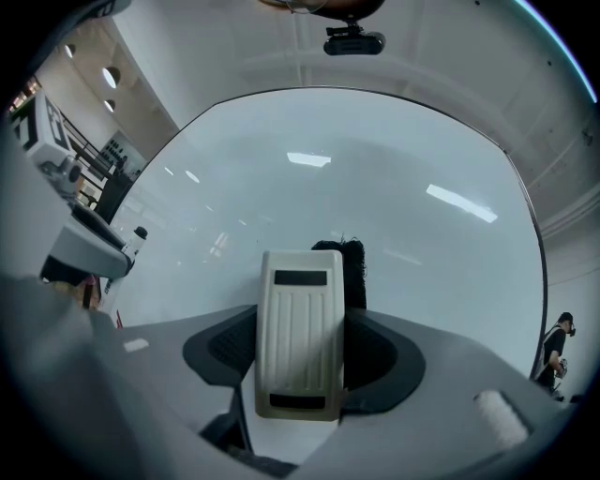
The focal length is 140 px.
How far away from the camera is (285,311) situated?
7.9 centimetres

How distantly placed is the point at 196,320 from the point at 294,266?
0.064 meters

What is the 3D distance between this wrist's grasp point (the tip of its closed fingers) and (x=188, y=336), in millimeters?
76

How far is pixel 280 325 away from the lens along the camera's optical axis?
0.075 metres

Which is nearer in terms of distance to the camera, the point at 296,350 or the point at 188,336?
the point at 188,336

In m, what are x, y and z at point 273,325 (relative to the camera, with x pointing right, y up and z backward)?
(-0.016, -0.052, -0.075)

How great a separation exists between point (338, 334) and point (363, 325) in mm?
19

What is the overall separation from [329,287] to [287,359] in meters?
0.051

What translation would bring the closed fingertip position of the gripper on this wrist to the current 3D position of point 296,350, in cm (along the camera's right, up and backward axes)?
(0.5, -1.3, 3.6)

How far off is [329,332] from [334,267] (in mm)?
40

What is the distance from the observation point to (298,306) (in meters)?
0.080

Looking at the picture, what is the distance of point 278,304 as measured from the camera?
0.081 meters

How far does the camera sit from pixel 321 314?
78 mm

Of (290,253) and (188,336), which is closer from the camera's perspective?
(188,336)

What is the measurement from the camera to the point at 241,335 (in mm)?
66

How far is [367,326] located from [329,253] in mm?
49

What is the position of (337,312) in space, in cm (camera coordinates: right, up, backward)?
(2.2, -4.5, -7.8)

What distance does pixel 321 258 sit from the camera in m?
0.091

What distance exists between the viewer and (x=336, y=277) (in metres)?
0.086

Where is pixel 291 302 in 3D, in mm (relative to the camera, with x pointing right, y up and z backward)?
(-6, -39, -81)

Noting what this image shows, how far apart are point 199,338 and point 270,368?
48mm

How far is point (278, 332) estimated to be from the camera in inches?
2.92
